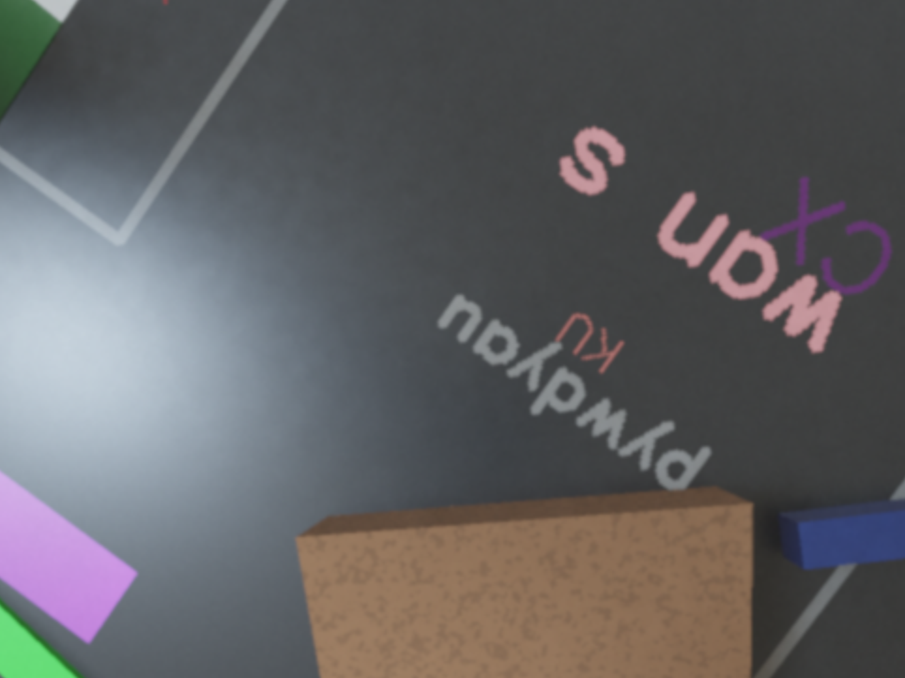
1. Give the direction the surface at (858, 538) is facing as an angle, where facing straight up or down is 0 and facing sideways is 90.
About 0°
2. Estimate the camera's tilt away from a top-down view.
About 4°
